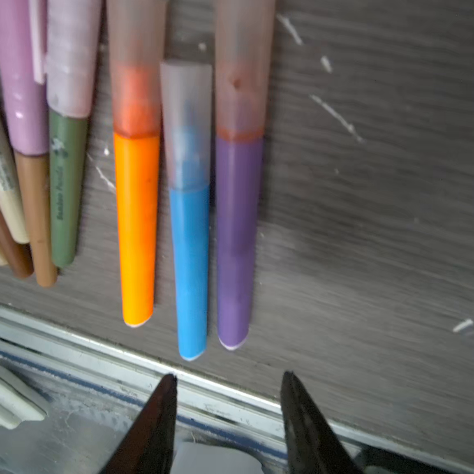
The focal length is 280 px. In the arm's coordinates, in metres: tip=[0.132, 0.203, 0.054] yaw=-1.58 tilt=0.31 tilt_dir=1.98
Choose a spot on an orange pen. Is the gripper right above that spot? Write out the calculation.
Orange pen: at (136, 224)
Where the gripper would land: (251, 307)
Error right in the picture ≈ -0.046 m
Error up in the picture ≈ 0.035 m
Picture right, in the arm's axes = (cos(yaw), sin(yaw)) = (cos(-1.58), sin(-1.58)) = (-0.009, -1.000)
Picture up, in the arm's axes = (-sin(yaw), cos(yaw)) = (1.000, -0.009)
Move = error right · picture right + error up · picture up = -0.046 · (-0.009, -1.000) + 0.035 · (1.000, -0.009) = (0.035, 0.046) m
Goal = tip + move = (0.132, 0.203) + (0.035, 0.046) = (0.167, 0.249) m
Length of the move = √(0.035² + 0.046²) = 0.058 m
Lined up (within 0.02 m)? 0.058 ≥ 0.02, so no
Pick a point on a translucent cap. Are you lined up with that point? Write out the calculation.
Translucent cap: at (186, 108)
Where the gripper would land: (251, 307)
Error right in the picture ≈ -0.023 m
Error up in the picture ≈ 0.076 m
Picture right, in the arm's axes = (cos(yaw), sin(yaw)) = (cos(-1.58), sin(-1.58)) = (-0.009, -1.000)
Picture up, in the arm's axes = (-sin(yaw), cos(yaw)) = (1.000, -0.009)
Move = error right · picture right + error up · picture up = -0.023 · (-0.009, -1.000) + 0.076 · (1.000, -0.009) = (0.076, 0.022) m
Goal = tip + move = (0.132, 0.203) + (0.076, 0.022) = (0.208, 0.225) m
Length of the move = √(0.076² + 0.022²) = 0.079 m
Lined up (within 0.02 m)? 0.079 ≥ 0.02, so no
